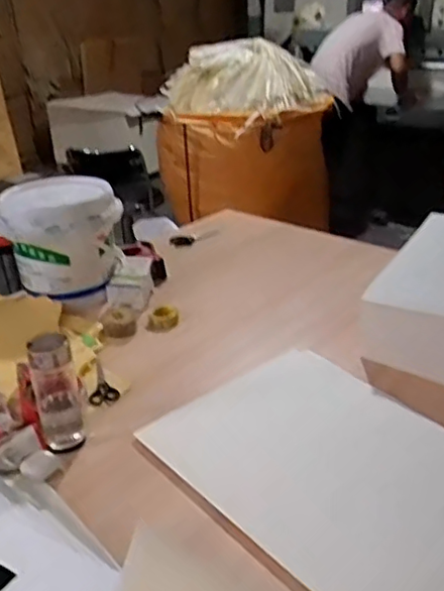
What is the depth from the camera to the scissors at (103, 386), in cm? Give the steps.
Opposite edges: (100, 359), (92, 406)
True size across the line of sight ≈ 8.7 cm
Size in the image = sqrt((100 - 92)^2 + (406 - 359)^2) = 48 px
Focal length ≈ 610 px
Depth = focal length * true size / size in the image = 610 * 8.7 / 48 = 110.6 cm
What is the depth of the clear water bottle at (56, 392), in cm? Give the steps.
Opposite edges: (45, 332), (68, 452)
True size across the line of sight ≈ 18.8 cm
Size in the image = sqrt((68 - 45)^2 + (452 - 332)^2) = 122 px
Depth = focal length * true size / size in the image = 610 * 18.8 / 122 = 94.0 cm
